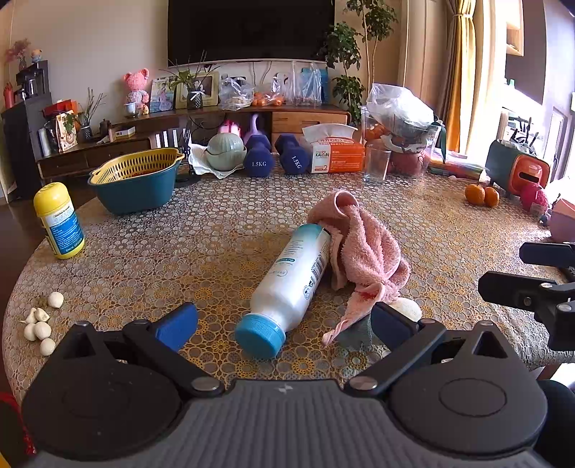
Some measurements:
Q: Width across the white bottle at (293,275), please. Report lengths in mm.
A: Around 48 millimetres across.
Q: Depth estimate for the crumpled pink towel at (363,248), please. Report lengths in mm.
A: It's about 260 millimetres away.
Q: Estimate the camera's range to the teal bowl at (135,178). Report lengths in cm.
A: I'd estimate 36.8 centimetres.
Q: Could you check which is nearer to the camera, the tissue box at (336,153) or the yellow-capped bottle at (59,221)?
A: It's the yellow-capped bottle.
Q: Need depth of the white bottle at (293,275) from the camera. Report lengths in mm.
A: Roughly 241 millimetres from the viewpoint.
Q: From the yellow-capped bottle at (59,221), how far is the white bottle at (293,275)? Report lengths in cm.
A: They're about 33.5 centimetres apart.
